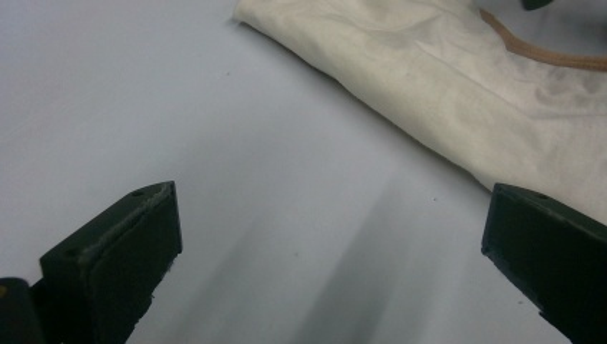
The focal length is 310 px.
Q1. Which is at less depth: the spot at (471, 264) or the spot at (165, 48)?
[A] the spot at (471, 264) [B] the spot at (165, 48)
A1. A

Q2. Could you check which is nearer to the camera, the spot at (481, 171) or the spot at (152, 238)?
[A] the spot at (152, 238) [B] the spot at (481, 171)
A2. A

Q3. Between the spot at (354, 260) and the spot at (211, 39), which is further from where the shot was taken?
[A] the spot at (354, 260) [B] the spot at (211, 39)
A3. B

Q4. Using depth, how far is the spot at (354, 260) from the spot at (165, 48)?
[A] 32.3 centimetres [B] 3.7 centimetres [C] 15.7 centimetres [D] 7.6 centimetres
A4. C

